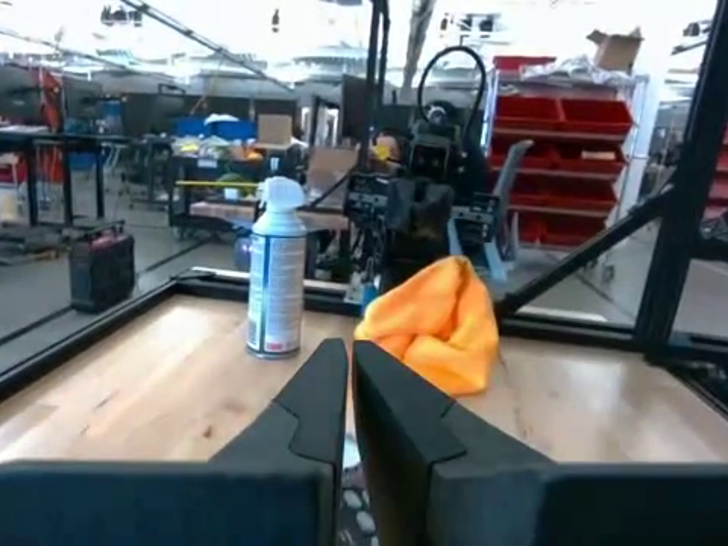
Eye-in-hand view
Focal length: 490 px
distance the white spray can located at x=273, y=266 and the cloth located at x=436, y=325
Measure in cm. The direct distance between the white spray can and the cloth works out to 21 centimetres.
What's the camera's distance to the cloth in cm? The estimated depth of the cloth from the camera is 60 centimetres.
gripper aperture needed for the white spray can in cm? For the white spray can, the width is 7 centimetres.
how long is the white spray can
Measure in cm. The overall length of the white spray can works out to 22 centimetres.
